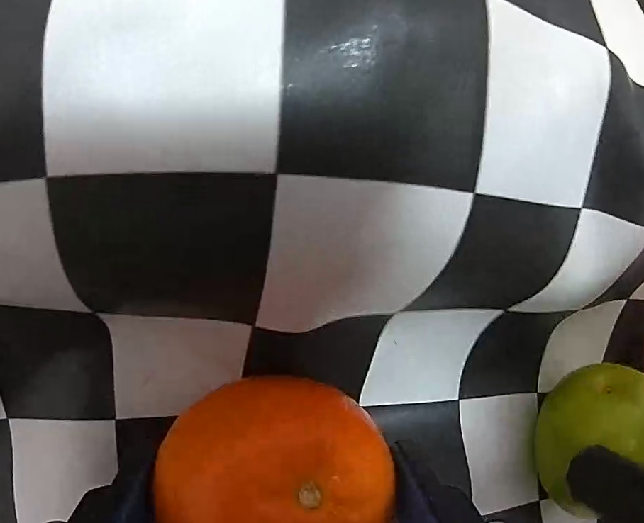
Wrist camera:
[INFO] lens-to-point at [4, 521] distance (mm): 96
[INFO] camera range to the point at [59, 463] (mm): 104
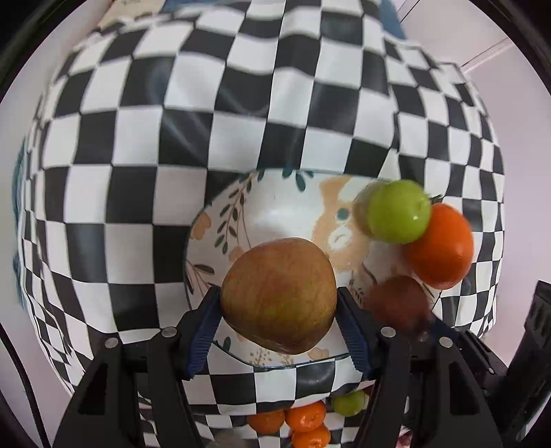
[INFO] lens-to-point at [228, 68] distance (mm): 118
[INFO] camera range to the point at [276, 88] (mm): 129
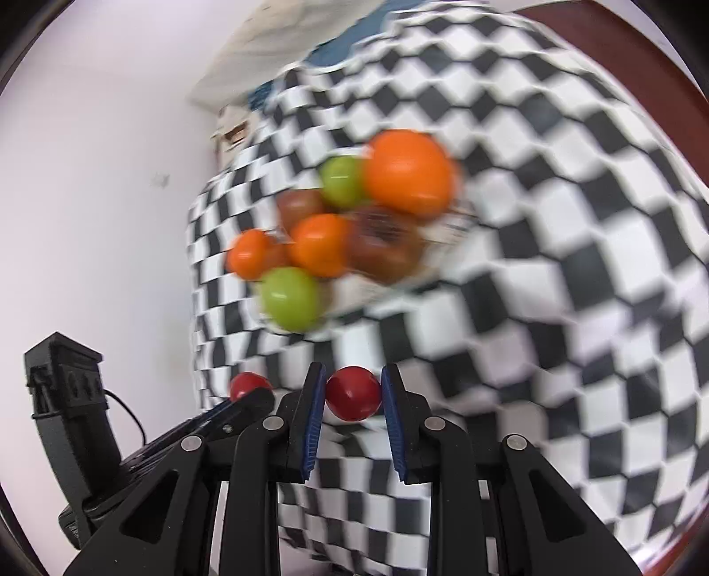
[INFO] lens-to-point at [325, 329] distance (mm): 263
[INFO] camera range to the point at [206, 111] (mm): 1304
